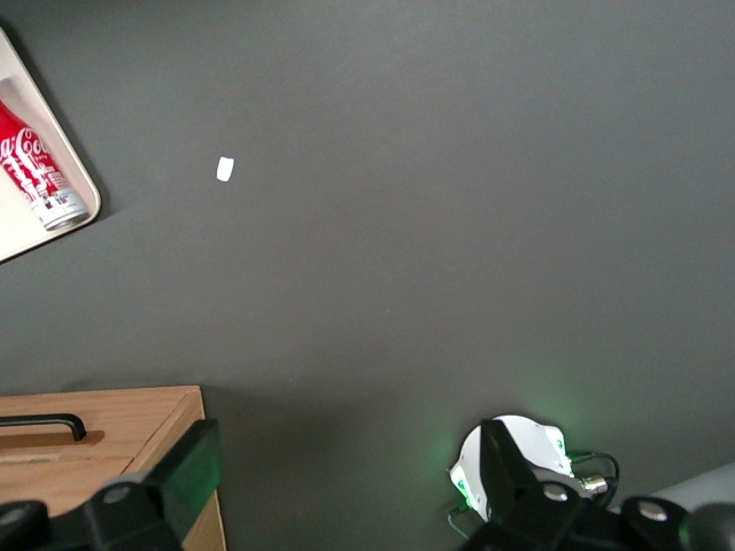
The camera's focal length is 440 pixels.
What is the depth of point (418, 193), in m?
0.60
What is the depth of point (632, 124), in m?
0.59
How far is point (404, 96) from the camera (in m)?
0.57
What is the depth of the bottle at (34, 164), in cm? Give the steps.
Actual span ~ 5.2 cm
Endpoints: (13, 180), (49, 154)
Apparent span = sqrt((49 - 13)**2 + (180 - 154)**2) = 44 px
Depth = focal length * actual span / apparent span = 440 * 5.2 / 44 = 52.0 cm
